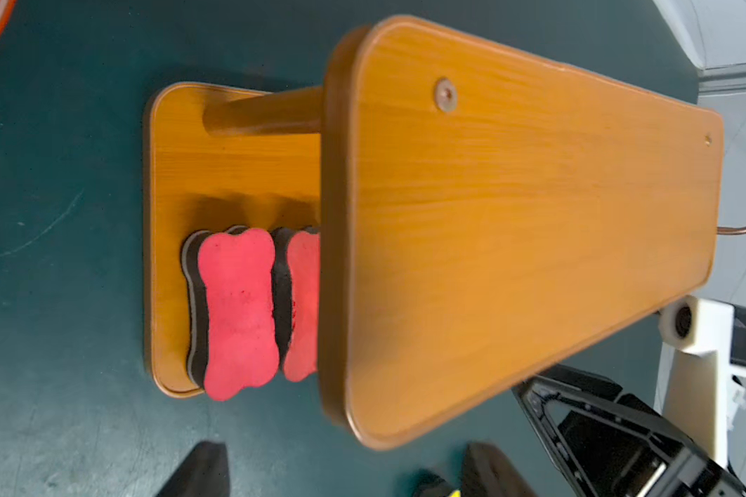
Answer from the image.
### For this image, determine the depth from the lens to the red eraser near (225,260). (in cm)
20.9 cm.

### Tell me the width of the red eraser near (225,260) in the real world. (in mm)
36 mm.

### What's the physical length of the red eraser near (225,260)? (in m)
0.069 m.

